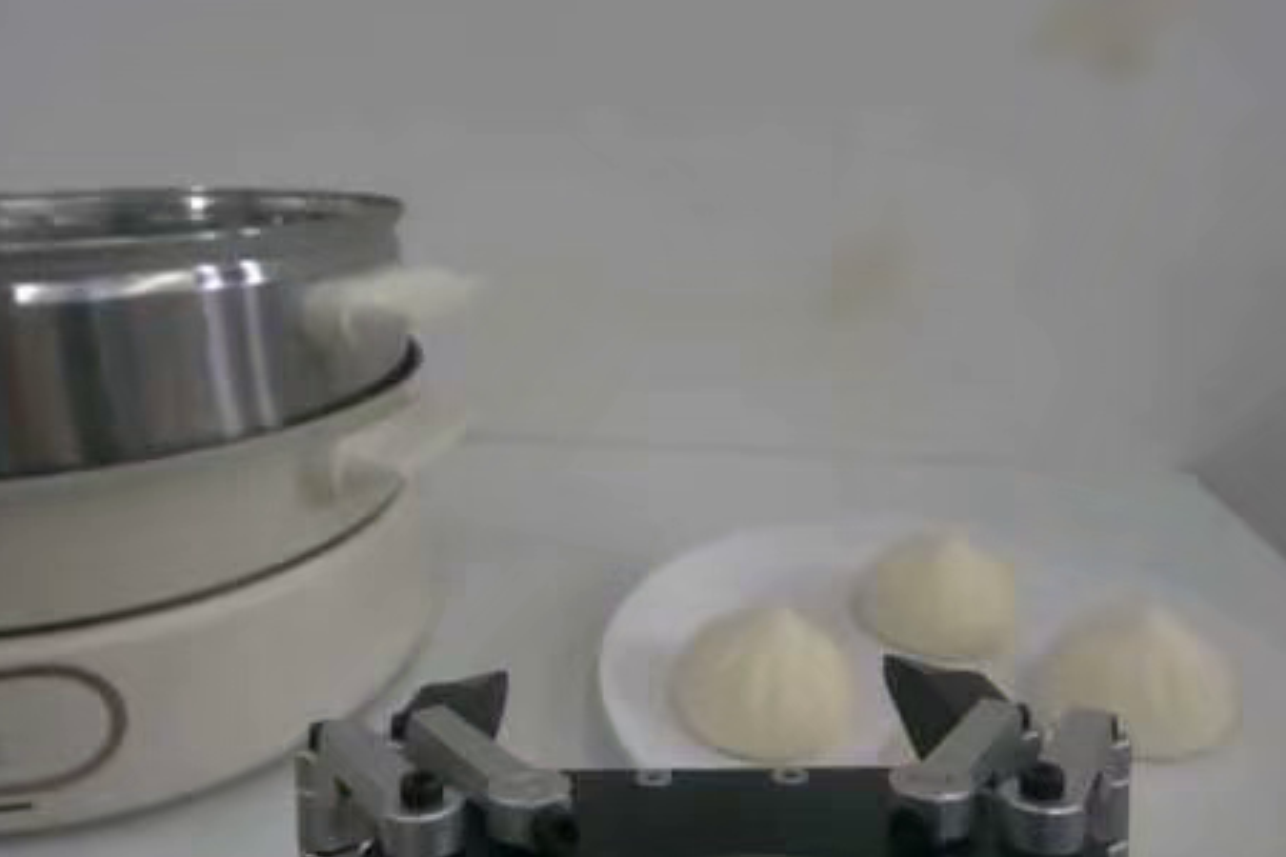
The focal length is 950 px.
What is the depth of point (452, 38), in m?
0.689
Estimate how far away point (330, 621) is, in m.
0.387
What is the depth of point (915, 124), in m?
0.671
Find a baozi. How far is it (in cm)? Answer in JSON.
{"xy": [770, 684], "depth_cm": 41.3}
